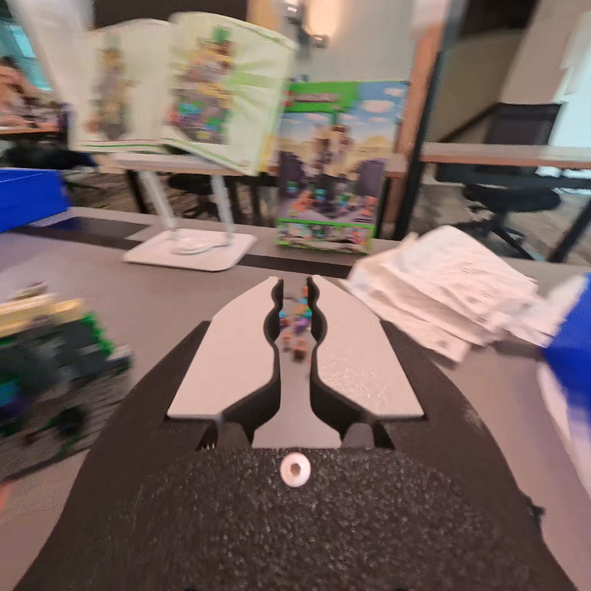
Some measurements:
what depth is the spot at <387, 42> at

I'd say 3.960 m.

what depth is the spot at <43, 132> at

I'd say 2.592 m.

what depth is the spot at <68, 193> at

I'd say 3.351 m.

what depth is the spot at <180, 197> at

I'd say 3.440 m.

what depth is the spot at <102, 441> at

I'd say 0.058 m.

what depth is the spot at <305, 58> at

I'd say 4.242 m.

